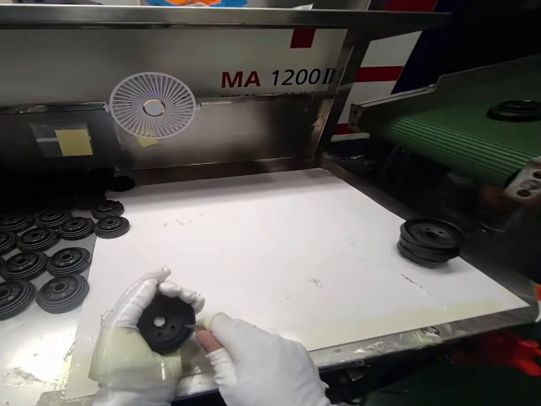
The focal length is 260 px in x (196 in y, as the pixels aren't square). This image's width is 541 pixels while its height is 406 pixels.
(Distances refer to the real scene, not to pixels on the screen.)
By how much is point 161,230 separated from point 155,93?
12.43 inches

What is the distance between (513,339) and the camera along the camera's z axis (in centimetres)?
48.4

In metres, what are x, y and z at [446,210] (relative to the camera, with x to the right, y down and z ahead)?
(0.556, 0.023, 1.085)

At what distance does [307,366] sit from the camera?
268 millimetres

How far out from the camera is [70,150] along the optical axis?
19.92 inches

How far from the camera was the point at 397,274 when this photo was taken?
1.523 ft

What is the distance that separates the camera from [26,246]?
35.2 centimetres

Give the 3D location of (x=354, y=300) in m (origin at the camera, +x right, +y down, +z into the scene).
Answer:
(0.099, 0.165, 0.409)

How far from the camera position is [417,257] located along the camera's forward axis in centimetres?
48.3

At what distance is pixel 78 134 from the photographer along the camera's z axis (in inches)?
19.16

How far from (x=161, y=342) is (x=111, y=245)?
23.6 centimetres

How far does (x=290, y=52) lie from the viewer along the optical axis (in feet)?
2.031

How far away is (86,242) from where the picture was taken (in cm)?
39.5

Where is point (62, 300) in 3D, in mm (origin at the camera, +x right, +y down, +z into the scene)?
(-265, 169, 296)
